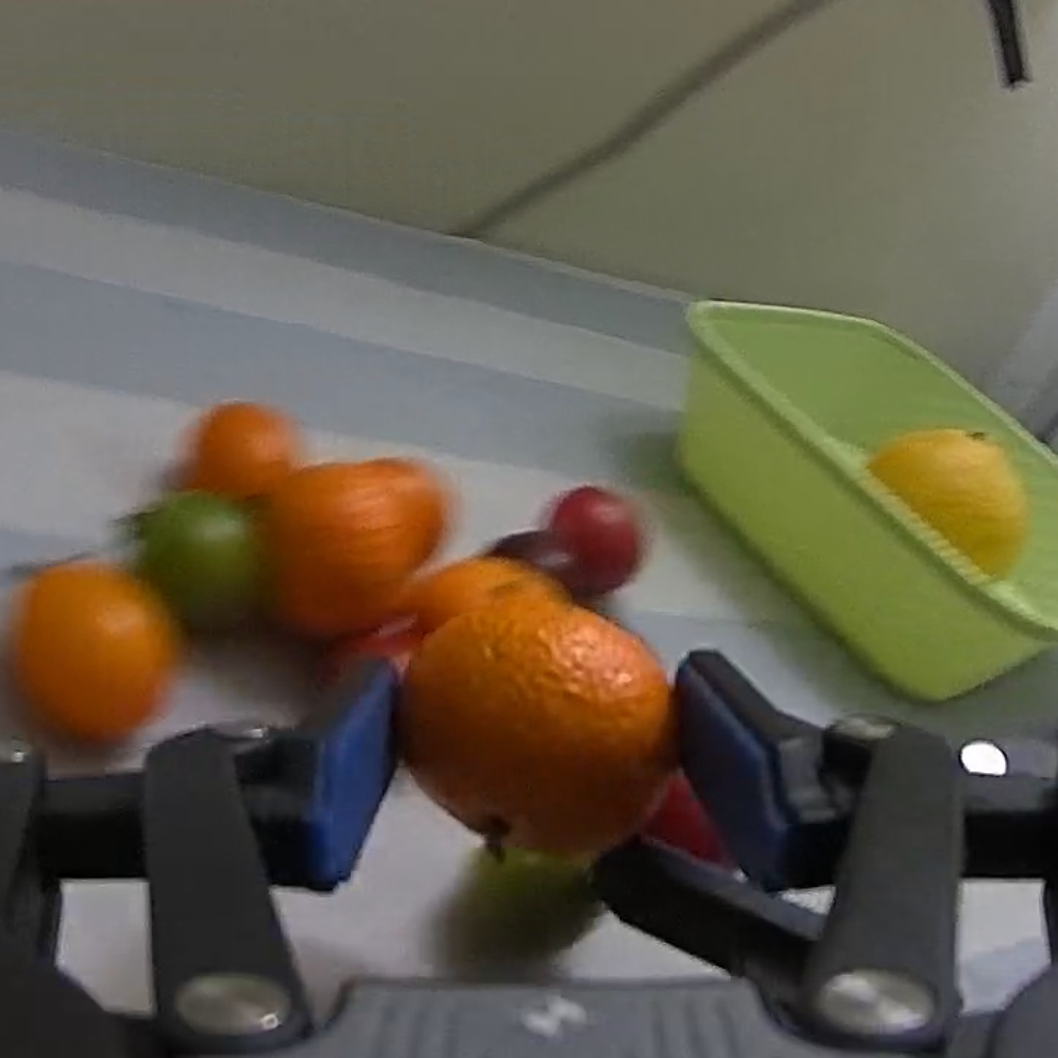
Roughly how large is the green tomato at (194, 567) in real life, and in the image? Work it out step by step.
Real span ≈ 2.8 cm
Endpoints: (194, 491), (194, 629)
Apparent span = 629 - 491 = 138 px
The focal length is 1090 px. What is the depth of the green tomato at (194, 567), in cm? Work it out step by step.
Depth = focal length × real span / apparent span = 1090 × 2.8 / 138 = 22.1 cm
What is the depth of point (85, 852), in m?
0.087
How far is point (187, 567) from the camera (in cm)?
21.0
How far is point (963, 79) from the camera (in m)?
0.558
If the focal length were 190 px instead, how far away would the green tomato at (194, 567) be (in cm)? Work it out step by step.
Depth = focal length × real span / apparent span = 190 × 2.8 / 138 = 3.9 cm
